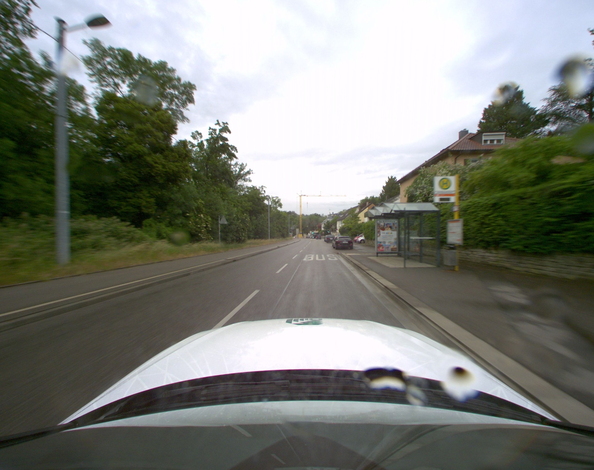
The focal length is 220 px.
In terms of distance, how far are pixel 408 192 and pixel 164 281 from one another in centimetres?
1584

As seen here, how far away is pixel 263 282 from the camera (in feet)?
23.3

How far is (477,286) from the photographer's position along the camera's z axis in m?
5.49

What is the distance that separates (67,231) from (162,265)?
130 inches

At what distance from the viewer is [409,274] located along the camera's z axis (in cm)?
731

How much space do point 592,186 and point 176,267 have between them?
13170 mm

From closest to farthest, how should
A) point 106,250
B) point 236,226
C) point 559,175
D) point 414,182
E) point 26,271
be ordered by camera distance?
point 26,271, point 559,175, point 106,250, point 414,182, point 236,226

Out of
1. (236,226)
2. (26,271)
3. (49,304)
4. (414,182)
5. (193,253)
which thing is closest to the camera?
(49,304)

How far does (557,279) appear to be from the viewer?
626 cm

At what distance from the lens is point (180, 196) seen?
17.3m

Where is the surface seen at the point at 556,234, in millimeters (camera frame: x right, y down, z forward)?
(7199, 16, 6275)

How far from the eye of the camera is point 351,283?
695 cm

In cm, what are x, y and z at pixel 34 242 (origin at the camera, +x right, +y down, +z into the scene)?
(-955, 30, 796)

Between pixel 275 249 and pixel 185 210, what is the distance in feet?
37.4

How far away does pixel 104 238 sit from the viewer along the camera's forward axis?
10234mm

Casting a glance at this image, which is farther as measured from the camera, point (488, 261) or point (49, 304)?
point (488, 261)

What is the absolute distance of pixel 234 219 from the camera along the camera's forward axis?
91.9ft

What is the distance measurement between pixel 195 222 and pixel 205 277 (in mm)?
12429

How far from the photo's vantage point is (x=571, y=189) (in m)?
5.88

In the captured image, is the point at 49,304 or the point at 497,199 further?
the point at 497,199

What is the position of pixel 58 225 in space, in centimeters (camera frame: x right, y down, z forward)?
(-1030, -34, 944)

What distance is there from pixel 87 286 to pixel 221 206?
2110 cm

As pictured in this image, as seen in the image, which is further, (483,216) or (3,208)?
(3,208)
